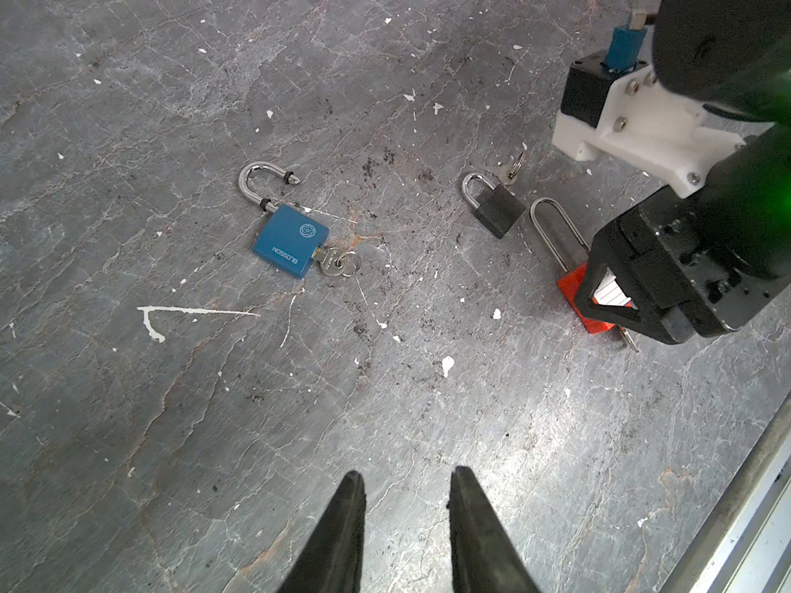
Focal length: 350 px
1. With respect to the key at (336,263), what is the relative position of the blue padlock at (291,240) along the camera's left/right, up/down and forward/back axes? Answer in centimeters.
2.7 centimetres left, 1.2 centimetres up, 1.2 centimetres back
2. which way vertically in the image should the gripper go to move toward the small black padlock at (496,208), down or up?
Up
3. In terms of the image's left and right, which way does the key at (336,263) go to reach the small black padlock at (496,208)?
Right
4. Suppose the gripper extends 9 centimetres forward. Do the fingertips end up short of the point level with the small black padlock at (496,208)? Yes or no?
Yes
